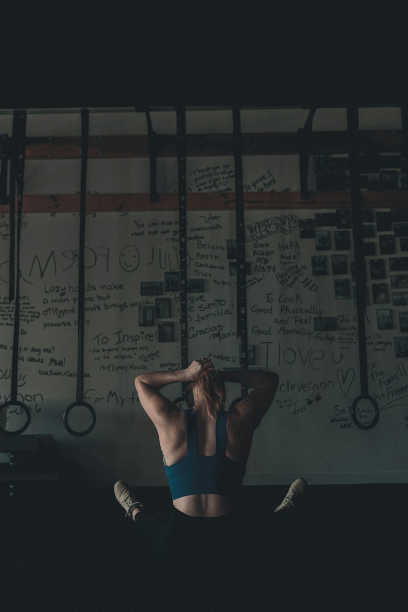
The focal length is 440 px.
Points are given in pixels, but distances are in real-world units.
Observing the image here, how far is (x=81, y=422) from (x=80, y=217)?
4.44ft

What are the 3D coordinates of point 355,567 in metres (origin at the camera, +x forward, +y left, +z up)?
(1.78, -0.61, -1.05)

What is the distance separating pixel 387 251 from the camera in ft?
10.1

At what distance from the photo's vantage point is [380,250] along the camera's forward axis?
3.10 m

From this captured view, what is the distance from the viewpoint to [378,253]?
10.2 feet

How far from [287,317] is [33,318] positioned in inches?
68.7

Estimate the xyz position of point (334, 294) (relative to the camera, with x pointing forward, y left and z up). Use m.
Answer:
(3.06, -0.90, 0.08)

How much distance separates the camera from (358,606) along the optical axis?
1.49 m

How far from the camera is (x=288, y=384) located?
2973 millimetres

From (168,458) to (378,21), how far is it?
6.06 feet

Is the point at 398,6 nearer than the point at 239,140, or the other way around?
the point at 398,6

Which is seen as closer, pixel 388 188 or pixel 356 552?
pixel 356 552

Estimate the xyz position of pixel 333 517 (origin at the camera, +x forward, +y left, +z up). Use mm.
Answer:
(2359, -687, -1123)

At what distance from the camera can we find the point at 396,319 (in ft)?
10.0

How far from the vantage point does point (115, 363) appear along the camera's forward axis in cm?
300

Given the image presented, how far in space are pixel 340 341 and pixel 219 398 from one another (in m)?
1.58

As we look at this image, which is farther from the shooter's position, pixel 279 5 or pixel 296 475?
pixel 296 475

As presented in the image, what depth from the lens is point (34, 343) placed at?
302 cm

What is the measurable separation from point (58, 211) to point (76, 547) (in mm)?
2137

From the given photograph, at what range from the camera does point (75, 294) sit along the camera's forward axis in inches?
121

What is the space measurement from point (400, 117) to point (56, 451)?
11.0 ft

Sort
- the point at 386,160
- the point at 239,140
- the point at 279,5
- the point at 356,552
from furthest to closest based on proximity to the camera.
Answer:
1. the point at 386,160
2. the point at 239,140
3. the point at 356,552
4. the point at 279,5

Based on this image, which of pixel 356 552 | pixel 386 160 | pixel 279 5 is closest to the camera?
pixel 279 5
